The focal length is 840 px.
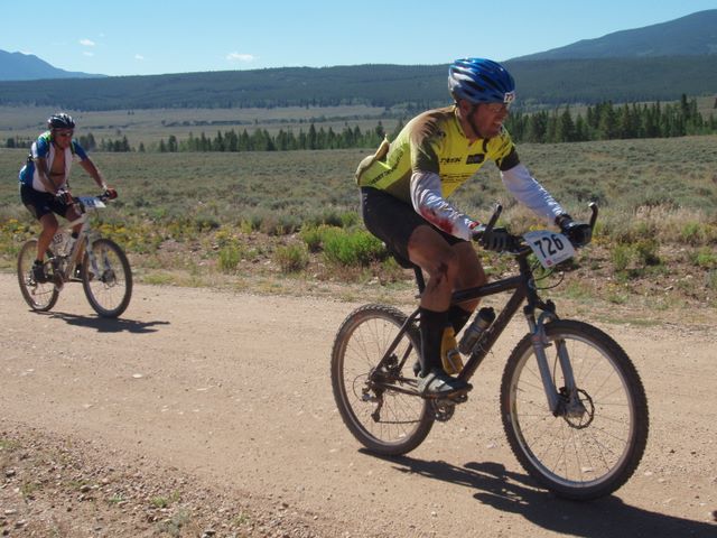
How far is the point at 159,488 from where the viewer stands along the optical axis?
4.57 meters

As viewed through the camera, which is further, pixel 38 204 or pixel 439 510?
pixel 38 204

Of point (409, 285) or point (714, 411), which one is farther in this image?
point (409, 285)

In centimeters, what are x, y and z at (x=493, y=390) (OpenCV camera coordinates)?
(96, 86, 594)

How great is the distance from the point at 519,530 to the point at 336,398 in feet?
5.46

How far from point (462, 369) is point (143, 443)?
2111 mm

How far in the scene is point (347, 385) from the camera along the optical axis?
5.24 m

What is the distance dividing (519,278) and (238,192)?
137ft

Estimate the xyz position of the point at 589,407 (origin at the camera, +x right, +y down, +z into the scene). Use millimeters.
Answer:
(1129, 675, 4090)

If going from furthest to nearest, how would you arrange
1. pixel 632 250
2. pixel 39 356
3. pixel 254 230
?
pixel 254 230
pixel 632 250
pixel 39 356

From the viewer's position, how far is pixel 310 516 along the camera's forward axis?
414cm

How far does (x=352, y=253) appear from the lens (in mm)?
12172

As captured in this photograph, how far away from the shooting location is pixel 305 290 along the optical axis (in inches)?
408

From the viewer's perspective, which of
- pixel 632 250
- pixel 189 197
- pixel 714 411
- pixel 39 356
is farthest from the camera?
pixel 189 197

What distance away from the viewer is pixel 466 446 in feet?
16.3

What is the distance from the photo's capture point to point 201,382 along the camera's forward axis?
645cm

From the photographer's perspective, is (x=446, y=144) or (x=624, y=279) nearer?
(x=446, y=144)

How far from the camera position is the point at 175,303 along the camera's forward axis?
378 inches

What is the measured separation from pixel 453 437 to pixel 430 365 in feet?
2.73

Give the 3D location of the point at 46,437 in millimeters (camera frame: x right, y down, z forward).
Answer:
(-1999, 1080, 5371)

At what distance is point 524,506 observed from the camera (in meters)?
4.13

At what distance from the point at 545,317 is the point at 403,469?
4.13 ft

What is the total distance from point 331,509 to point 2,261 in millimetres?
11210
